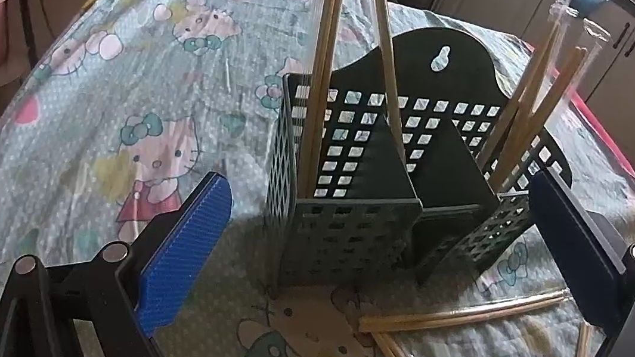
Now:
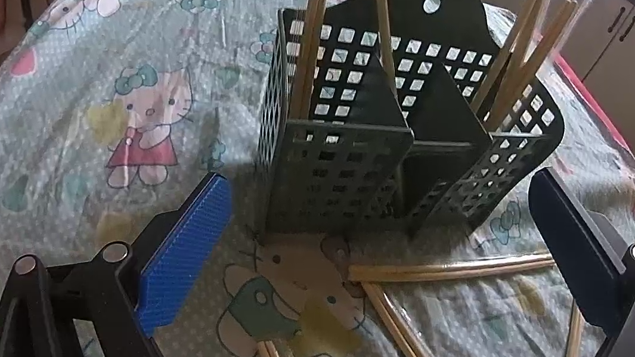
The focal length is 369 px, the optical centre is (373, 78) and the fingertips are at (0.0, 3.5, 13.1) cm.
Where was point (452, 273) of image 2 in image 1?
[460, 319]
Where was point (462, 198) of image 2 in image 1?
[470, 247]
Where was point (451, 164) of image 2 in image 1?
[460, 222]
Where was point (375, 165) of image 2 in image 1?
[384, 230]
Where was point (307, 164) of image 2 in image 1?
[317, 233]
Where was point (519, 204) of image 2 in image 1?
[526, 244]
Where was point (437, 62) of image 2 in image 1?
[445, 117]
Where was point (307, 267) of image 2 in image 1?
[318, 319]
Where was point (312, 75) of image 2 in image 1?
[319, 137]
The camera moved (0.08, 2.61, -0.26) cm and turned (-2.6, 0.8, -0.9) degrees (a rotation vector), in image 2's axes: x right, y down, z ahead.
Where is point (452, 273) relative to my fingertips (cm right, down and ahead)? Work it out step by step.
Match in image 1: (460, 319)
Lens distortion: too large to triangulate
Depth ≈ 22.7 cm
Right of the camera ≈ 5.5 cm
Down from the camera ≈ 13.6 cm
Offset = (right, down, depth) - fingertips = (5.5, 13.6, 22.7) - (0.0, 3.5, 13.1) = (5.5, 10.1, 9.6) cm
Between the fingers? no
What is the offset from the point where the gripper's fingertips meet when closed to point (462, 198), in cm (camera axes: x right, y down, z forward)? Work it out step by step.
Match in image 1: (470, 247)
Lens distortion: too large to triangulate
Depth ≈ 23.9 cm
Right of the camera ≈ 6.1 cm
Down from the camera ≈ 8.2 cm
Offset = (right, down, depth) - fingertips = (6.1, 8.2, 23.9) - (0.0, 3.5, 13.1) = (6.1, 4.7, 10.8) cm
Between the fingers? no
